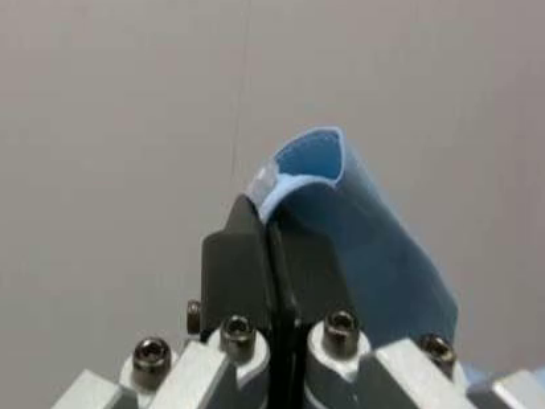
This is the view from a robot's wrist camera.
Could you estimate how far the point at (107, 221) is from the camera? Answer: Around 601 mm
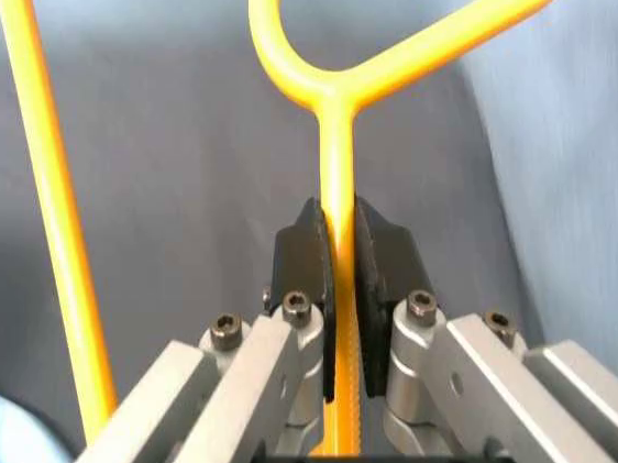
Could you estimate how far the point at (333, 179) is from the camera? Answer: Around 126 mm
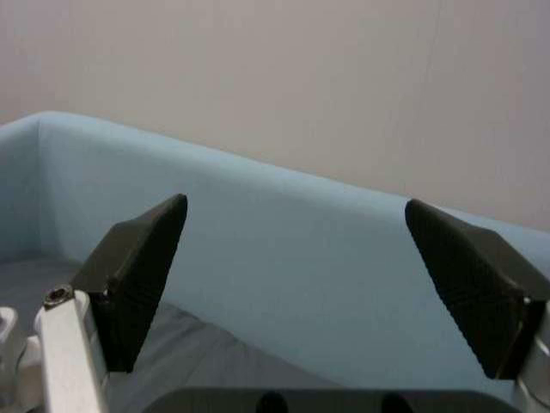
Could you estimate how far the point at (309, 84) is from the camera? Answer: Around 772 mm
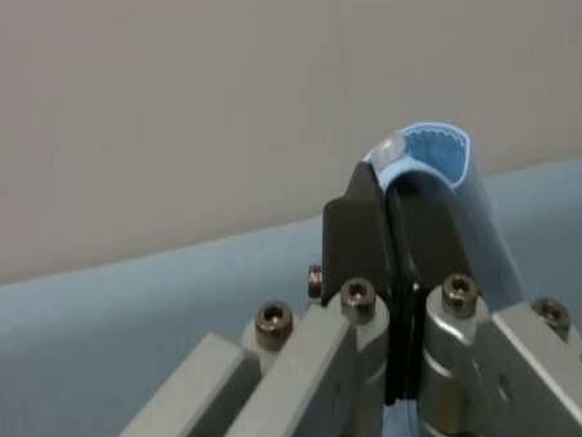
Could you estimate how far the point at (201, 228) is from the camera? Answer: Around 683 mm
